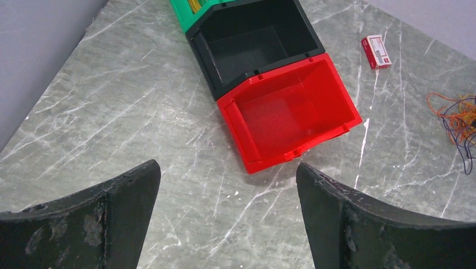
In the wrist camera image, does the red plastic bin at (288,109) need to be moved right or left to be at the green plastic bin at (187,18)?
left
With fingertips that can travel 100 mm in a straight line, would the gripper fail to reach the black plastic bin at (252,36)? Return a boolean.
True
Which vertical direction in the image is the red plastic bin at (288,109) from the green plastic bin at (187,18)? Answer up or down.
down
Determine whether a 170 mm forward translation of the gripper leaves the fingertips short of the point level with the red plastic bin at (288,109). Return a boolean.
True
